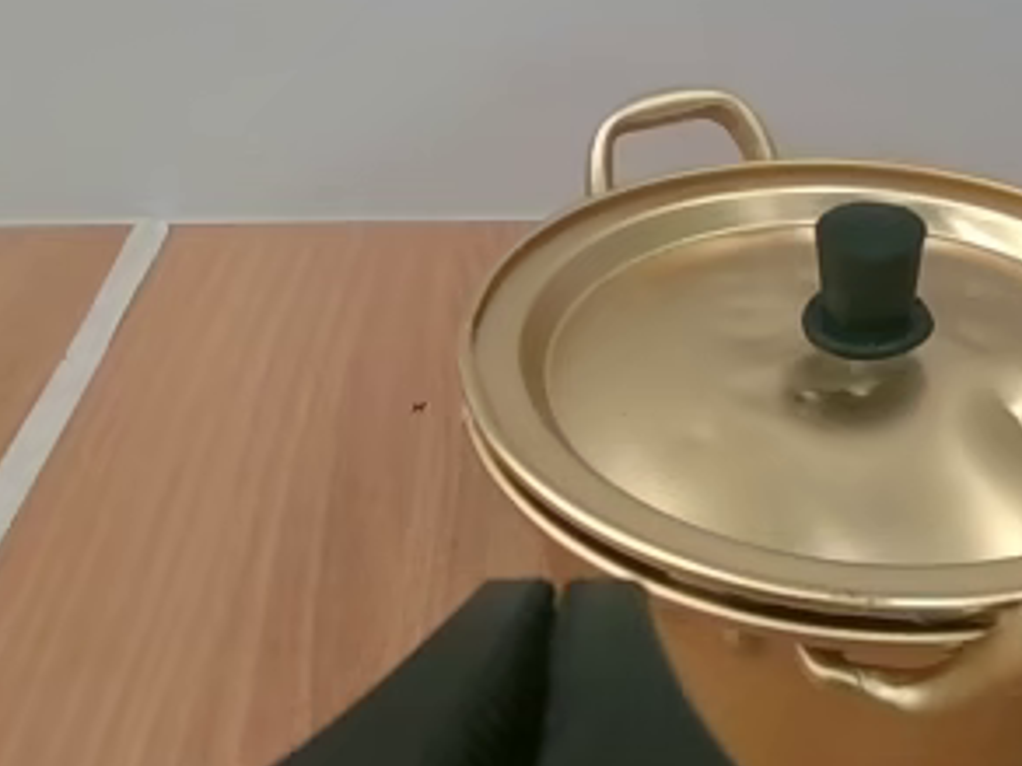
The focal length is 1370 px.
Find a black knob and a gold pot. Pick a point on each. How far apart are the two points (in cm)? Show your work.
Black knob: at (866, 320), depth ~ 28.1 cm
Gold pot: at (904, 505), depth ~ 24.8 cm
Offset in the image plane ~ 3.3 cm
Depth offset = 28.1 - 24.8 = 3.3 cm
Straight-line distance = sqrt(offset in the image plane**2 + depth offset**2) = sqrt(3.3**2 + 3.3**2) = 4.7 cm
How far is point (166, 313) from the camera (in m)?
0.44
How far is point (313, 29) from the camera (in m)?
0.46
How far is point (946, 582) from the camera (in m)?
0.22
